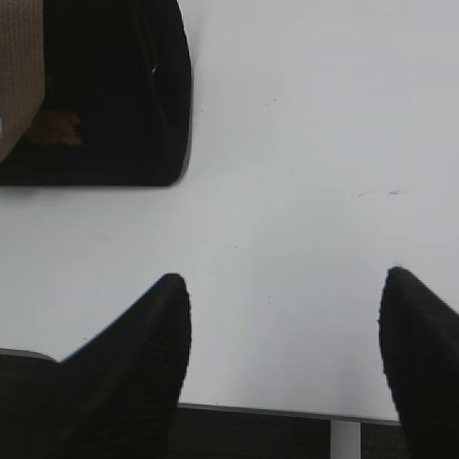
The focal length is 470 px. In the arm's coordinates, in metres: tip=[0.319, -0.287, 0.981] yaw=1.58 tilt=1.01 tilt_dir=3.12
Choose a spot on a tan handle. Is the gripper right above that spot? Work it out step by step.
Tan handle: at (17, 18)
Going straight down, the gripper lands at: (266, 437)
Gap right in the image: about -0.151 m
Gap up in the image: about 0.204 m
Image right, in the arm's axes = (cos(yaw), sin(yaw)) = (cos(1.58), sin(1.58)) = (-0.009, 1.000)
Image up, in the arm's axes = (-sin(yaw), cos(yaw)) = (-1.000, -0.009)
Move = gap right * image right + gap up * image up = -0.151 * (-0.009, 1.000) + 0.204 * (-1.000, -0.009) = (-0.203, -0.153) m
Goal = tip + move = (0.319, -0.287) + (-0.203, -0.153) = (0.116, -0.440) m
Distance to move = sqrt((-0.203)^2 + (-0.153)^2) = 0.254 m
Lined up (within 0.02 m)? 0.254 >= 0.02, so no
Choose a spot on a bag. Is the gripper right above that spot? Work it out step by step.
Bag: at (111, 123)
Going straight down, the gripper lands at: (266, 437)
Gap right in the image: about -0.118 m
Gap up in the image: about 0.202 m
Image right, in the arm's axes = (cos(yaw), sin(yaw)) = (cos(1.58), sin(1.58)) = (-0.009, 1.000)
Image up, in the arm's axes = (-sin(yaw), cos(yaw)) = (-1.000, -0.009)
Move = gap right * image right + gap up * image up = -0.118 * (-0.009, 1.000) + 0.202 * (-1.000, -0.009) = (-0.201, -0.120) m
Goal = tip + move = (0.319, -0.287) + (-0.201, -0.120) = (0.118, -0.407) m
Distance to move = sqrt((-0.201)^2 + (-0.120)^2) = 0.234 m
Lined up (within 0.02 m)? 0.234 >= 0.02, so no
